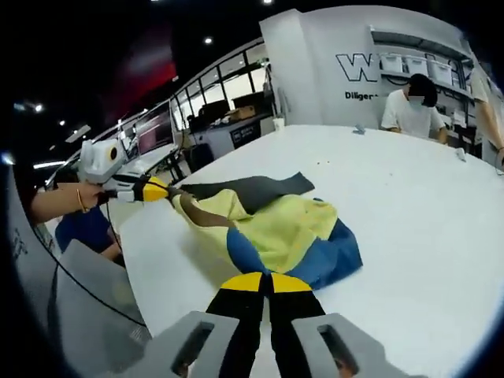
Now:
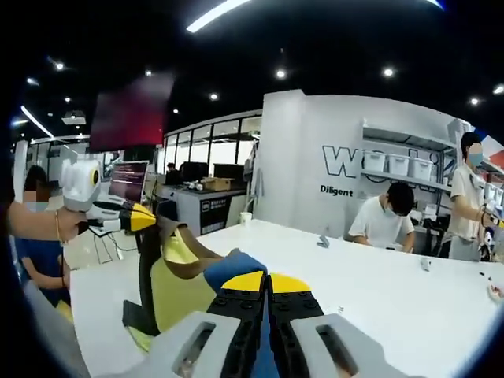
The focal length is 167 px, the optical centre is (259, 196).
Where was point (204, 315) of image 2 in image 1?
on the gripper
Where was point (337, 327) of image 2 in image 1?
on the gripper
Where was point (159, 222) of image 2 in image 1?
moved
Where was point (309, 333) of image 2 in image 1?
on the gripper
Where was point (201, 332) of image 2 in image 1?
on the gripper
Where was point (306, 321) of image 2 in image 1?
on the gripper
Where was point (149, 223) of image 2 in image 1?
moved
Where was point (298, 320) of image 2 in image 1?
on the gripper
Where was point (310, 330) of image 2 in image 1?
on the gripper
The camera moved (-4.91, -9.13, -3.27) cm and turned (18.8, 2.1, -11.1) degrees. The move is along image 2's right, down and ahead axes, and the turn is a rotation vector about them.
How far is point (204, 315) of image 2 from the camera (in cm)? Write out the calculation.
In image 1: it moves with the camera, so can't triangulate
Estimated depth ≈ 5.6 cm
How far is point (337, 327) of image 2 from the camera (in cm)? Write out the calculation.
In image 1: it moves with the camera, so can't triangulate
Estimated depth ≈ 4.5 cm
